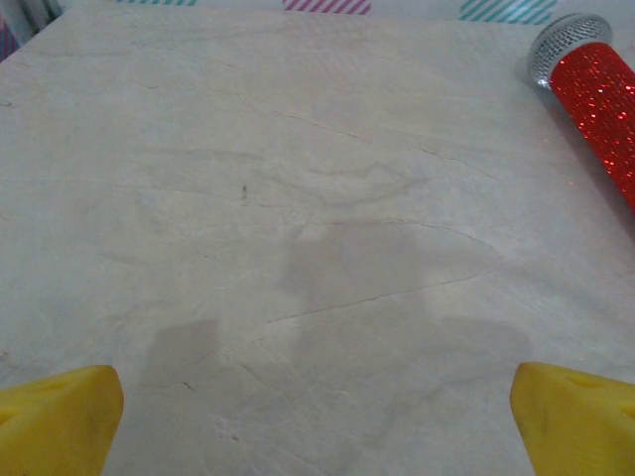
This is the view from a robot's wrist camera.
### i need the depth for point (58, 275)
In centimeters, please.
18.4 centimeters

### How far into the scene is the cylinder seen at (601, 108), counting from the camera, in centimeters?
22.3 centimeters

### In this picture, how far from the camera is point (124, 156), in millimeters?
241 millimeters

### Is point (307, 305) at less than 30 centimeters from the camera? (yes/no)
yes

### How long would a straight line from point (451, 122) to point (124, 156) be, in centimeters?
21.7 centimeters

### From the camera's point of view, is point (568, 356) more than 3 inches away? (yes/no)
yes

